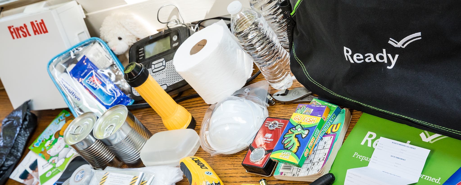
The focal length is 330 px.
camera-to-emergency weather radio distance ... 0.582m
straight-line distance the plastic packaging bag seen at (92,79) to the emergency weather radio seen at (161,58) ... 0.132m
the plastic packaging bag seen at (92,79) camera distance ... 0.593m
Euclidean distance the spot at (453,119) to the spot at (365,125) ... 0.084m
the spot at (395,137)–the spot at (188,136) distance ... 0.258m
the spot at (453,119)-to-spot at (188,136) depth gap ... 0.172m
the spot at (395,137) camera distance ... 0.327m
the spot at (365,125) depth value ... 0.348m
